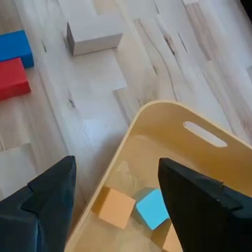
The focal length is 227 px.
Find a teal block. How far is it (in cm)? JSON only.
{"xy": [154, 207], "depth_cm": 22.2}
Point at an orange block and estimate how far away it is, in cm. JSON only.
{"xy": [115, 205], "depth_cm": 21.8}
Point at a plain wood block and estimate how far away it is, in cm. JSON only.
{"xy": [93, 35], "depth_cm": 25.7}
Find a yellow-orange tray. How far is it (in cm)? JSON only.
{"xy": [221, 150], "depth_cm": 22.4}
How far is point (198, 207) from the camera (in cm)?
7.1
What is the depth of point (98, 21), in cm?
26.2
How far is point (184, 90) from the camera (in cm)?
29.3
